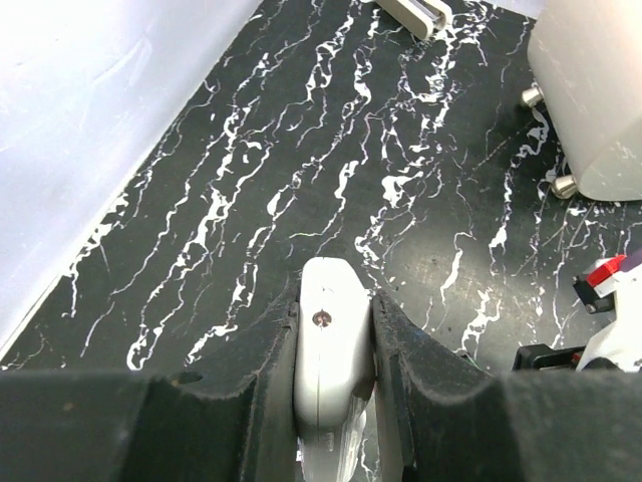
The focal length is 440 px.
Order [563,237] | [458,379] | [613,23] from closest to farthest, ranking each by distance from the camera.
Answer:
[458,379] < [613,23] < [563,237]

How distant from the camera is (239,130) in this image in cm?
49.8

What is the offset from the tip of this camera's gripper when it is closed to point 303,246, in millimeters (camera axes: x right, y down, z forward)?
(-23, -13, 294)

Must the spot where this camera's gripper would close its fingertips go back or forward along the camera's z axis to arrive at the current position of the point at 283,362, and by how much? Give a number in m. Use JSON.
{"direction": "back", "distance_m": 0.055}

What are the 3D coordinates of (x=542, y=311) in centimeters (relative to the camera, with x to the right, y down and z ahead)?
(22.2, 7.1, 42.1)

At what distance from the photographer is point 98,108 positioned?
41.5 cm

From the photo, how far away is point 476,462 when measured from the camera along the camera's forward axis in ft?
0.137

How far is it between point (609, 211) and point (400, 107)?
267 mm

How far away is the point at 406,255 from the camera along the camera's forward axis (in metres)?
0.442

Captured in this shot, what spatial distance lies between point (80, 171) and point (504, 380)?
18.47 inches

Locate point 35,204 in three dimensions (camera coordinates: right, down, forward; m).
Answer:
(-0.250, -0.032, 0.392)

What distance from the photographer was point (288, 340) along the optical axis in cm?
10.2

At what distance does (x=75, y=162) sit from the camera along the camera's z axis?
0.415 m

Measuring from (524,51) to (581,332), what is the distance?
0.377 metres

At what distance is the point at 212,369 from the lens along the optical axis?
82 millimetres

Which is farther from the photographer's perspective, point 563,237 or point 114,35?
point 563,237

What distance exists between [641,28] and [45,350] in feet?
1.838

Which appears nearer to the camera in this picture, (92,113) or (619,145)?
(619,145)

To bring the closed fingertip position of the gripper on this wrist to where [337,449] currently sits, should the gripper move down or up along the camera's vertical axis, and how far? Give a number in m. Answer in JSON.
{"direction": "down", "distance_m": 0.035}

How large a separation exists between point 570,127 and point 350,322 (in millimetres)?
391

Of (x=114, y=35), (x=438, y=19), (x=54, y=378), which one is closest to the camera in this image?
(x=54, y=378)

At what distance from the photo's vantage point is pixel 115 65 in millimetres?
413

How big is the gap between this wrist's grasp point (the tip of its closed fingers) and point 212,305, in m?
0.290

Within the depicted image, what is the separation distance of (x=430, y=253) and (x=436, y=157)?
12.1 centimetres

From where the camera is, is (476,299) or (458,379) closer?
(458,379)

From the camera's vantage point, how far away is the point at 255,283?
425mm

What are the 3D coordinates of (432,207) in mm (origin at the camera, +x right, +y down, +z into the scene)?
(122, -36, 465)
